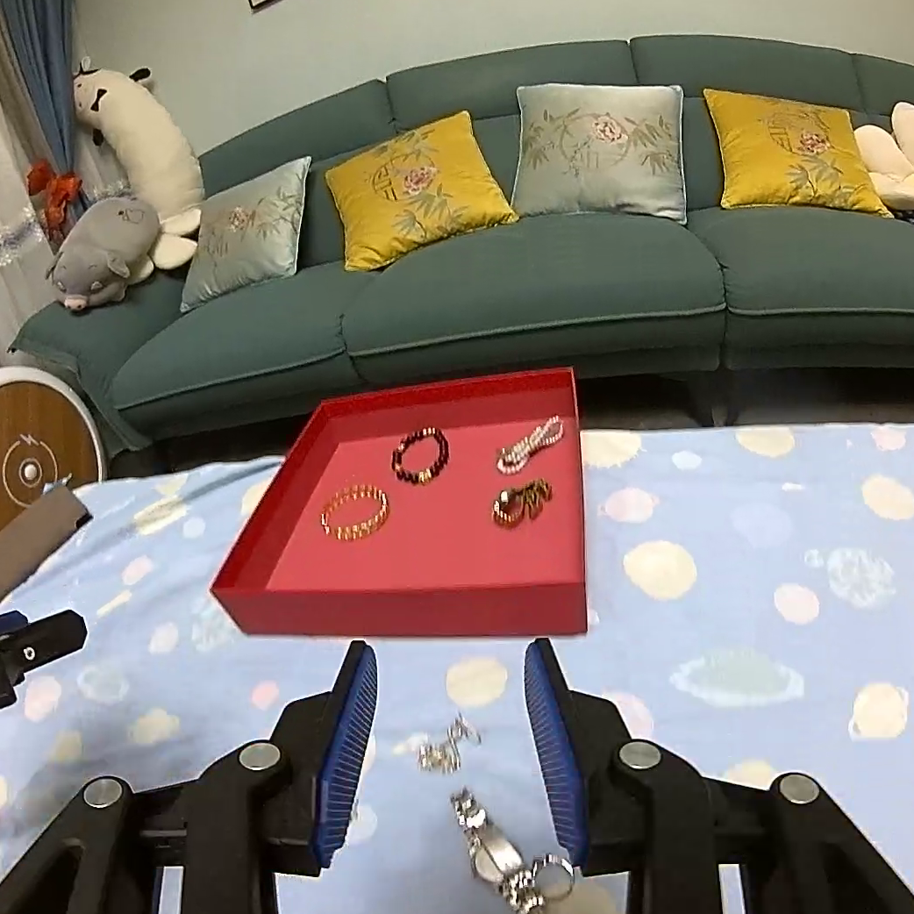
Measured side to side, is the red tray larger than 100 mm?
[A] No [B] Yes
[B]
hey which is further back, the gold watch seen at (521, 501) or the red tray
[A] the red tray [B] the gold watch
[B]
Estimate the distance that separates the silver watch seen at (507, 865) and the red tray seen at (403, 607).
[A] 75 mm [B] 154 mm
[B]
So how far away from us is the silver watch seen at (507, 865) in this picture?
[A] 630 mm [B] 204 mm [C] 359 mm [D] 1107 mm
[B]
